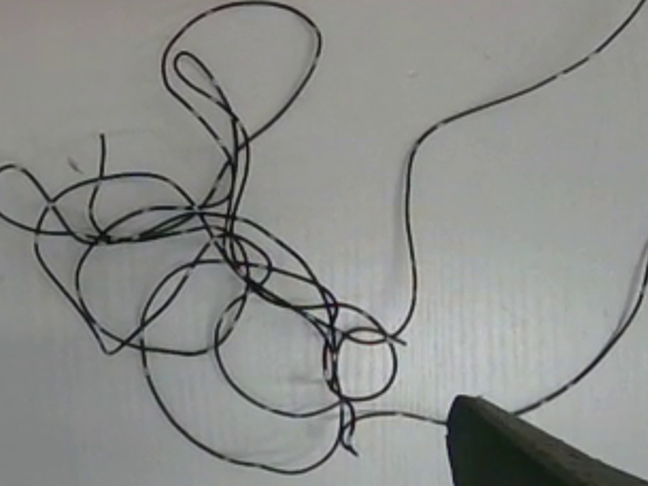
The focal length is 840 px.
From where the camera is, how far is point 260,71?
0.325m

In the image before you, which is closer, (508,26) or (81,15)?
(81,15)

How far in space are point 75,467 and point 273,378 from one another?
83 mm

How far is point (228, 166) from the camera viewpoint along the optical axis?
31.9cm

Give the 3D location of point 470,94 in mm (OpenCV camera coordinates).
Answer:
(55, -57, 338)

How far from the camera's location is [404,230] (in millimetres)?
329

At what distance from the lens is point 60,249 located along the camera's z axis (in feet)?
1.001

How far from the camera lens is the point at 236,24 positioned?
0.325 metres

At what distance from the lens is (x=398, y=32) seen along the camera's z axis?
33.5 centimetres

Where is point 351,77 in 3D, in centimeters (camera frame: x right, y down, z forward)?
(0.8, -6.3, 33.1)

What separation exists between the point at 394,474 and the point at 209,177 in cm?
13.6

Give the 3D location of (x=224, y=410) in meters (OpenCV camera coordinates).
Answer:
(-0.040, 0.065, 0.310)

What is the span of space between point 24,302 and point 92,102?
8.1 cm

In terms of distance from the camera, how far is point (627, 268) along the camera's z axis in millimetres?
342

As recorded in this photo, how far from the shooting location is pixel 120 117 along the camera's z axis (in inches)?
12.35

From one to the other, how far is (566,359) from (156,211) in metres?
0.171

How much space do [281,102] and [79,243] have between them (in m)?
0.095

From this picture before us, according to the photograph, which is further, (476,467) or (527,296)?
(527,296)

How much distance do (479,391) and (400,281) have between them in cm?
5.3

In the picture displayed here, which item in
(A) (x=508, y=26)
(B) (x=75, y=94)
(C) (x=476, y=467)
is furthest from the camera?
(A) (x=508, y=26)

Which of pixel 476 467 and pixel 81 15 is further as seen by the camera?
pixel 81 15

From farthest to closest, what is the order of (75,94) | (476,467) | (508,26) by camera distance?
(508,26)
(75,94)
(476,467)

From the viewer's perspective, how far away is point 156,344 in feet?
1.010
